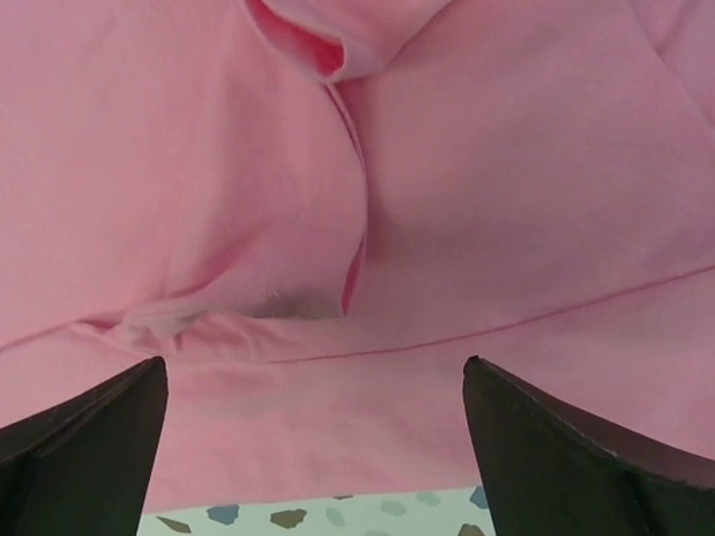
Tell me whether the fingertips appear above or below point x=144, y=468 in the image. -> Above
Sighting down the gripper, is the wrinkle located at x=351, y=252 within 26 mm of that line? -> Yes
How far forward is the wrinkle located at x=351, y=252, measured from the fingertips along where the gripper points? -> Approx. 47 mm
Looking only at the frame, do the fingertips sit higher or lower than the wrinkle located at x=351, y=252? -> Lower
